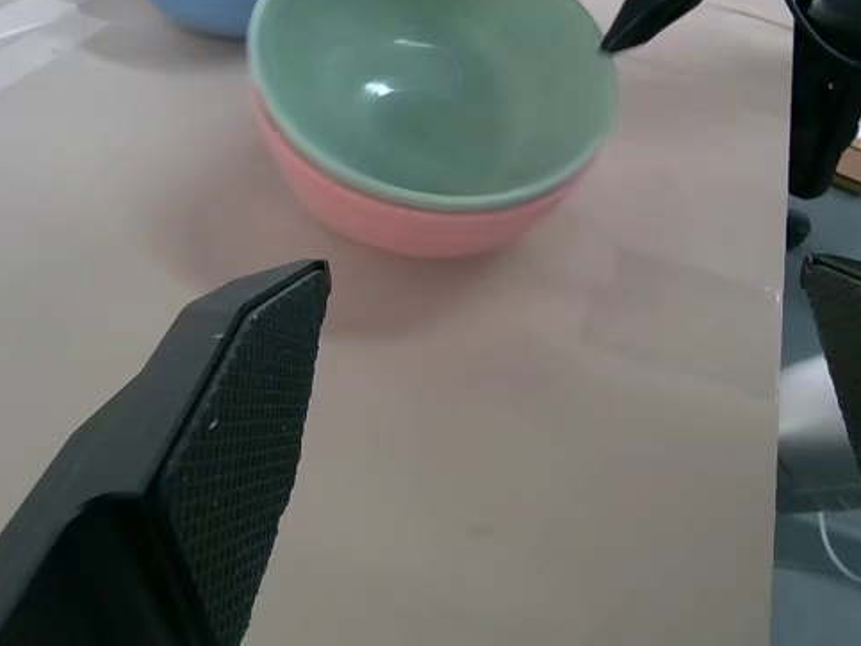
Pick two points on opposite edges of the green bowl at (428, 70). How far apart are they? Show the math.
Actual size ~ 13.2 cm
Endpoints: (254, 12), (609, 131)
Apparent size = sqrt((609 - 254)**2 + (131 - 12)**2) = 374 px
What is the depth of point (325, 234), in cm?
27.5
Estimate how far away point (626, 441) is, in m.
0.229
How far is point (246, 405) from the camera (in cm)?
7.2
